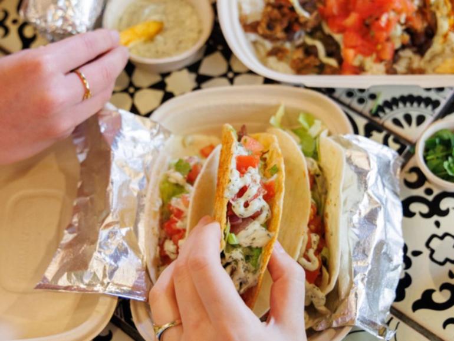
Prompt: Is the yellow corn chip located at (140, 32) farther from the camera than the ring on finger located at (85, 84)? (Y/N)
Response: Y

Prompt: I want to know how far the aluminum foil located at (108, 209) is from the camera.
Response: 45.5 centimeters

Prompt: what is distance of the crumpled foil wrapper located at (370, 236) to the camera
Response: 43.7 centimeters

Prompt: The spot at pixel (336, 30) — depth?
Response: 54.4 centimeters

